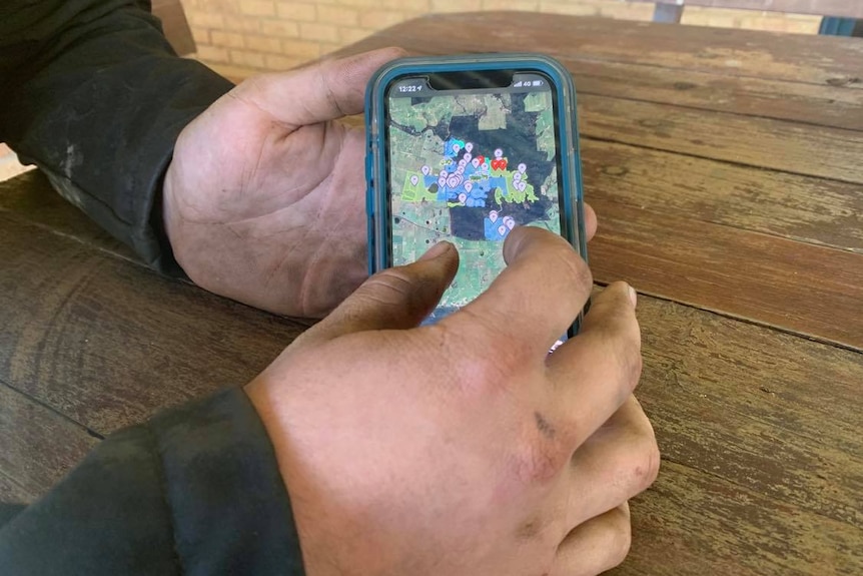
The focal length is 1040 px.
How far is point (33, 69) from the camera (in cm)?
53.5
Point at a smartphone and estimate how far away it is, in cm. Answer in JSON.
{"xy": [470, 162], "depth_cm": 41.2}
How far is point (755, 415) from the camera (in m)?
0.383
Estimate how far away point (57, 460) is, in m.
0.378
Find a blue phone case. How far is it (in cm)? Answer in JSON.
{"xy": [468, 65], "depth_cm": 41.6}
